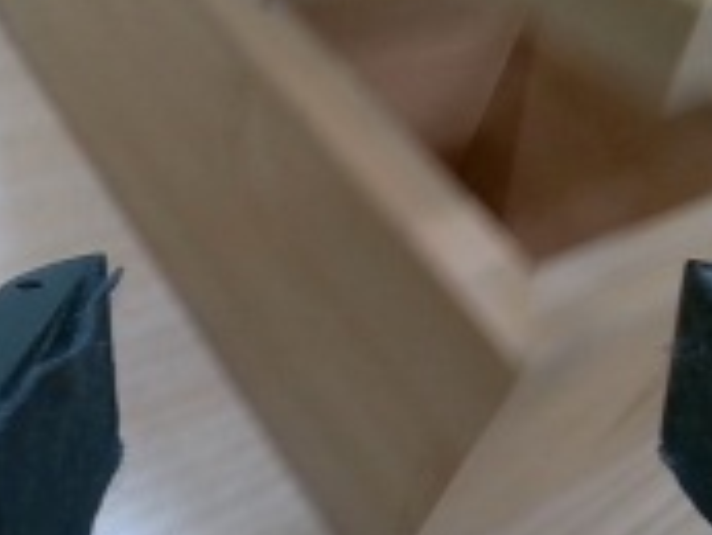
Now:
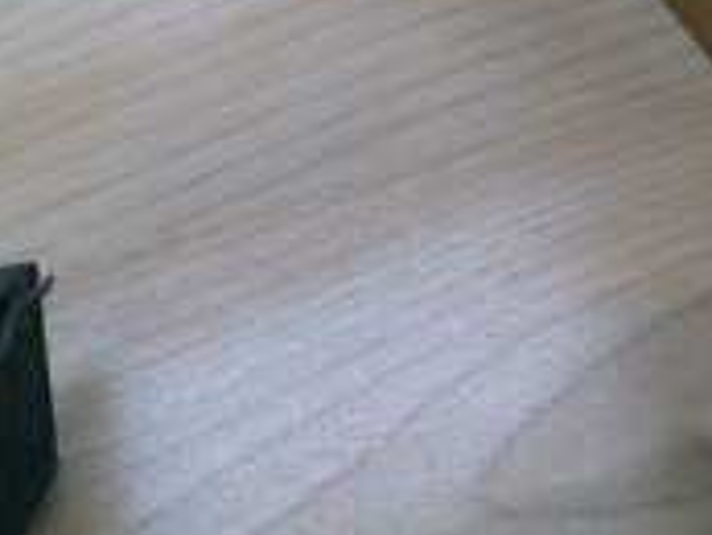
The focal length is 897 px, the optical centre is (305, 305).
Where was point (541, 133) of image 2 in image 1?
out of view
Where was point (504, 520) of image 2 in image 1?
out of view
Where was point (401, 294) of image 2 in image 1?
out of view
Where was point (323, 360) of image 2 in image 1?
out of view
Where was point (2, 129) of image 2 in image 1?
out of view
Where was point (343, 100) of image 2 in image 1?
out of view
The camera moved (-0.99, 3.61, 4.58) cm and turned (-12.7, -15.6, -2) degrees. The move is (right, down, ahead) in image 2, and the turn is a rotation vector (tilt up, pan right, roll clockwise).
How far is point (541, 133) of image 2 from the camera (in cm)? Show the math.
Match in image 1: out of view, so can't triangulate
Estimated depth: about 12.2 cm
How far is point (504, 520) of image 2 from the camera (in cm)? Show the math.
Match in image 1: out of view, so can't triangulate
Estimated depth: about 9.8 cm
